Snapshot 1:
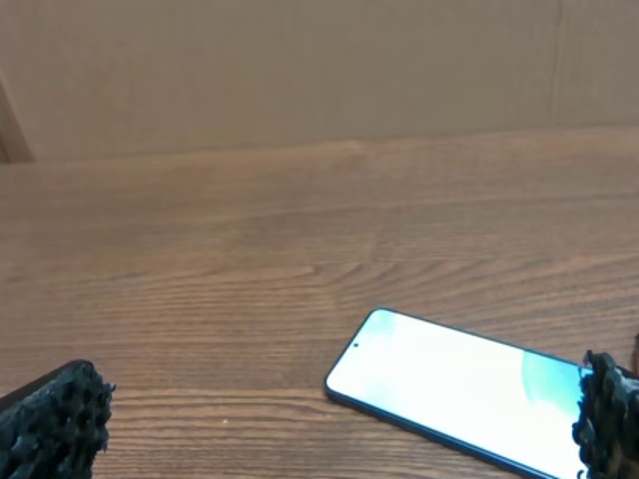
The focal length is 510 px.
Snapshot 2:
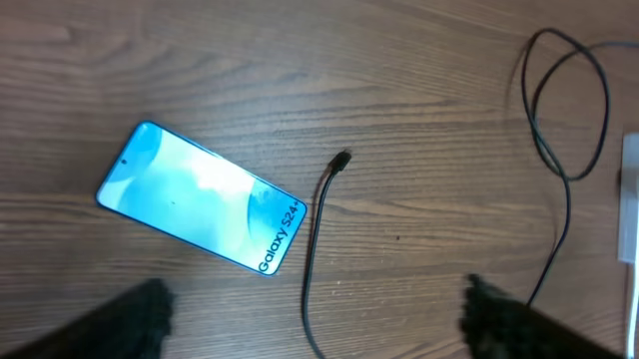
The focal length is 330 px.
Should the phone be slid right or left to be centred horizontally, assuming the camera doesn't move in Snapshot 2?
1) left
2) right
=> 2
